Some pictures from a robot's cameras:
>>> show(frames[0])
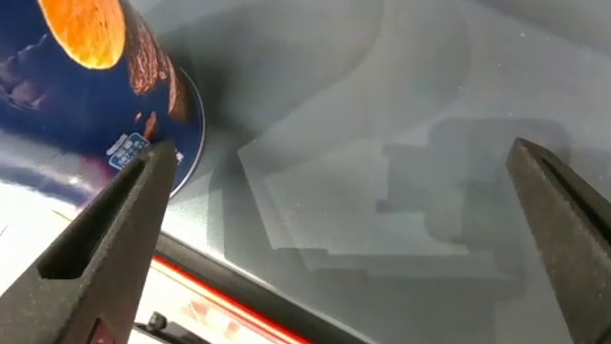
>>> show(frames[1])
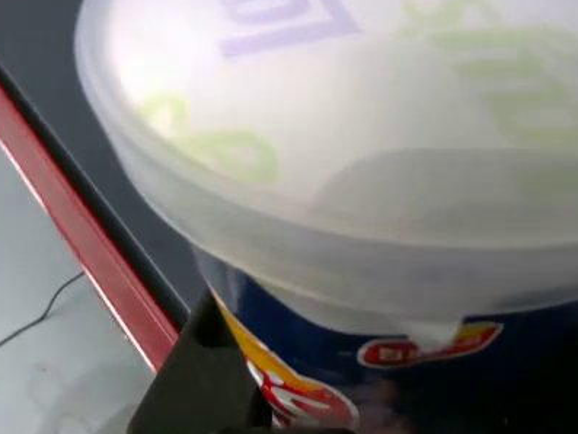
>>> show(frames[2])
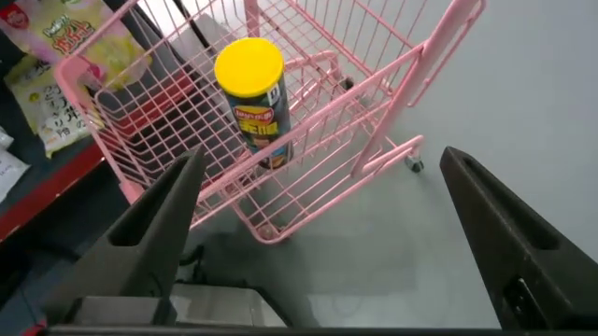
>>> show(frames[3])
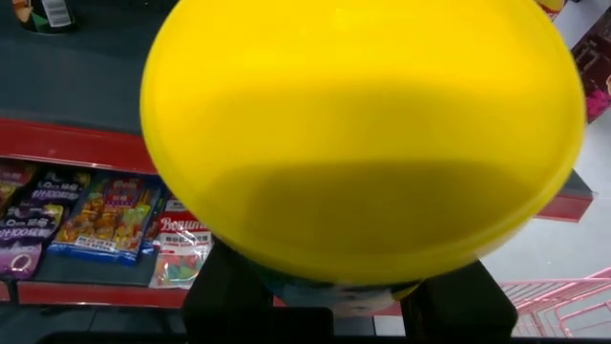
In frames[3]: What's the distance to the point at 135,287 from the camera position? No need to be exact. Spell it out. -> Six hundred ten millimetres
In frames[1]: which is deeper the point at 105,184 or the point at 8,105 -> The point at 8,105
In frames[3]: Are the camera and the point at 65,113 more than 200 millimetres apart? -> Yes
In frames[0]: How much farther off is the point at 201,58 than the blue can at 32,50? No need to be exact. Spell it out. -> Eighty-eight millimetres
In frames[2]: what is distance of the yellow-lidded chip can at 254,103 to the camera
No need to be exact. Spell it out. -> Three hundred seventeen millimetres
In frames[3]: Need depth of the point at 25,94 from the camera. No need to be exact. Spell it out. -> Three hundred forty-one millimetres
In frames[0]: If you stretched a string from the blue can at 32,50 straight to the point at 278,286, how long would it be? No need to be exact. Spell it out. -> Ninety-eight millimetres
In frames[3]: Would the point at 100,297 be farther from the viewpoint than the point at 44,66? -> Yes
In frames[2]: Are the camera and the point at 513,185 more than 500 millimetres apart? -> Yes
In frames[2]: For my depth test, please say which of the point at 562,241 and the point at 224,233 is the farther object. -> The point at 224,233
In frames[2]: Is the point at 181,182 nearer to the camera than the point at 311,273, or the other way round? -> The point at 181,182
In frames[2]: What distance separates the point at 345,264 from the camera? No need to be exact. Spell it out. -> Nine hundred eighty-two millimetres
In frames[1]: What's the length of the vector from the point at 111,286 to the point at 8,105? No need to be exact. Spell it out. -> One hundred sixty-two millimetres
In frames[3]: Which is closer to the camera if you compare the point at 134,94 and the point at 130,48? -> The point at 134,94
